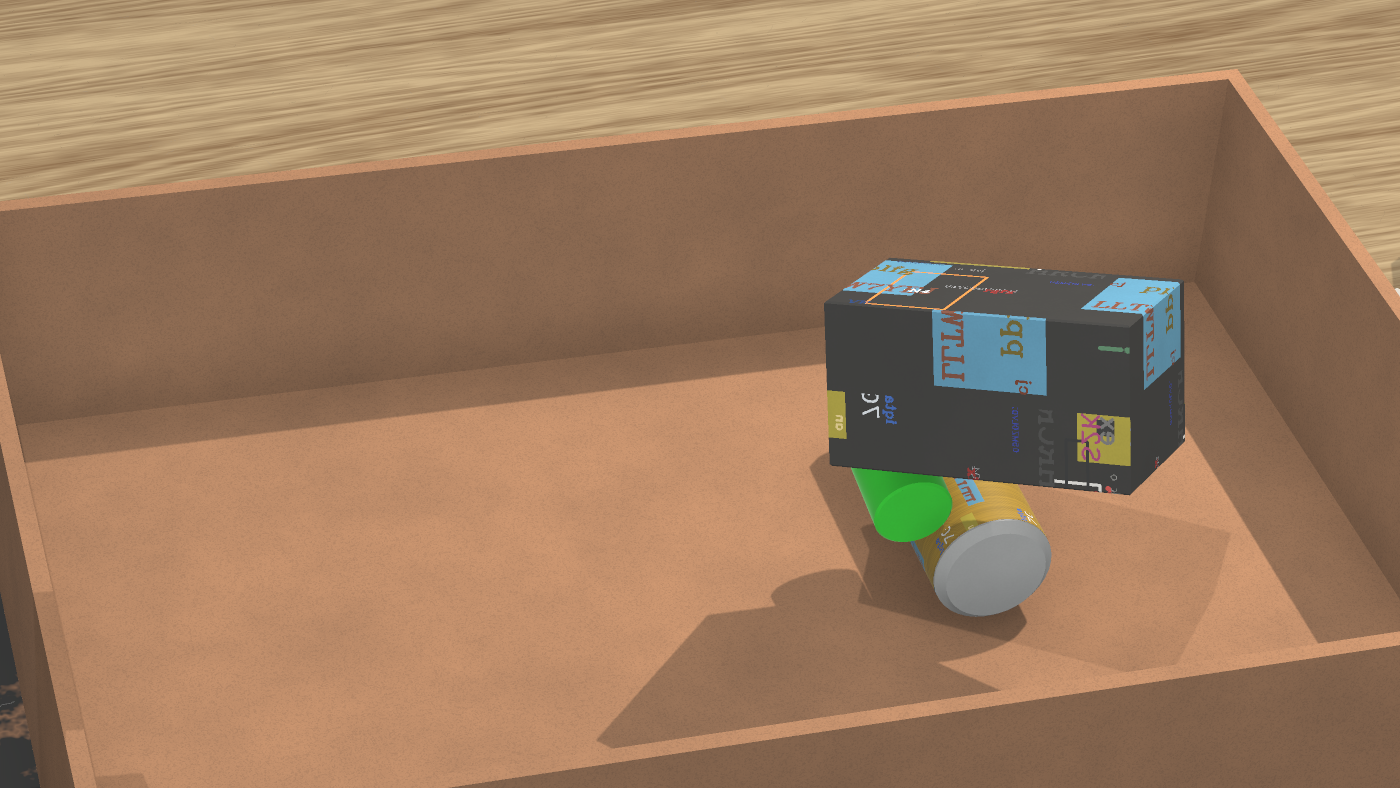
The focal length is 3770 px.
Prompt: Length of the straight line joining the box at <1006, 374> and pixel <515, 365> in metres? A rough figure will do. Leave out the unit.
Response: 0.3

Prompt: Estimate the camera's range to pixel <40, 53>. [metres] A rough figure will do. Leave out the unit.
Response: 3.6

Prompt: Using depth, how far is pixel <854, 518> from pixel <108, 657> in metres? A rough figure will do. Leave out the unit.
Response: 0.3

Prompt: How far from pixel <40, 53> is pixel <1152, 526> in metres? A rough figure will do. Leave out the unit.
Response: 2.1

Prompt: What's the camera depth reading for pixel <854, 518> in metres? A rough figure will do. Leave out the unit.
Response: 1.7

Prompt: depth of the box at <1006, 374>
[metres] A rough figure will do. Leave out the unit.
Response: 1.5

